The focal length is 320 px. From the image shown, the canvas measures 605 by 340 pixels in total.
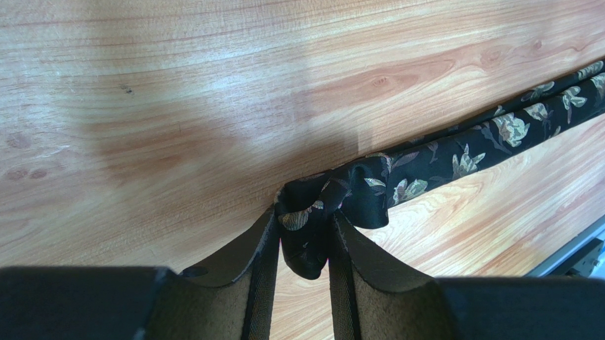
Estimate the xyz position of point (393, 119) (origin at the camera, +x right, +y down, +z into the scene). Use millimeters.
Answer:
(48, -27, 170)

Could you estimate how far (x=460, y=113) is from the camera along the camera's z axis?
196 mm

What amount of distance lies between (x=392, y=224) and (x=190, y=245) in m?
0.124

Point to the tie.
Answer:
[444, 156]

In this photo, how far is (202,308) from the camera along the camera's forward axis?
4.7 centimetres

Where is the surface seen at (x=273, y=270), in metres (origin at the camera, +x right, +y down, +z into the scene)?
(-0.010, 0.036, 0.114)

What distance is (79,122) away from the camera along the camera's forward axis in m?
0.102

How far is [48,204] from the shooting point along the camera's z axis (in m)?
0.106

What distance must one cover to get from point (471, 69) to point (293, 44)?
0.119 meters

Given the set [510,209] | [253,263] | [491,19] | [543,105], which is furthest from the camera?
[510,209]

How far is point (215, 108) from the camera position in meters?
0.122

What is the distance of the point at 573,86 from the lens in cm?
24.2

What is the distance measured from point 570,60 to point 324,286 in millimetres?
247

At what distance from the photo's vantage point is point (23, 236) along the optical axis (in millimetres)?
106

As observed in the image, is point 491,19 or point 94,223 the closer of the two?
point 94,223

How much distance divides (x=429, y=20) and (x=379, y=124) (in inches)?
2.20

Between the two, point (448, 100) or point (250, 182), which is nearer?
point (250, 182)

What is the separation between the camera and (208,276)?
6.9 cm
